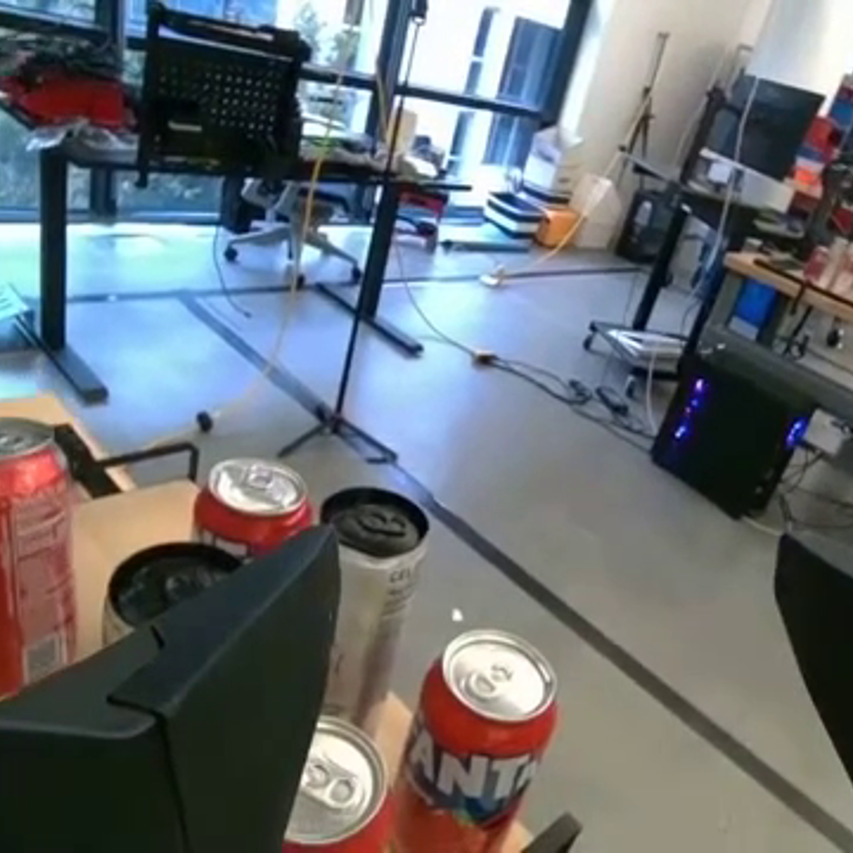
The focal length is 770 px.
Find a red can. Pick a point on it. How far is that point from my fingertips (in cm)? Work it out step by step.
Where the fingertips would meet: at (579, 556), depth ≈ 10.9 cm
Red can: at (486, 709), depth ≈ 33.6 cm
Forward = object depth - fingertip depth = 33.6 - 10.9 = 22.7 cm
Right of the fingertips ≈ -1.9 cm
Down from the fingertips ≈ 10.7 cm
Distance = √(forward² + right² + down²) = √(22.7² + (-1.9)² + 10.7²) = 25.2 cm
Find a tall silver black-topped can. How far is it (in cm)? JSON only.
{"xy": [377, 520], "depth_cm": 38.0}
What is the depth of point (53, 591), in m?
0.351
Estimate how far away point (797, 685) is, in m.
2.188
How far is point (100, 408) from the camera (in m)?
2.457
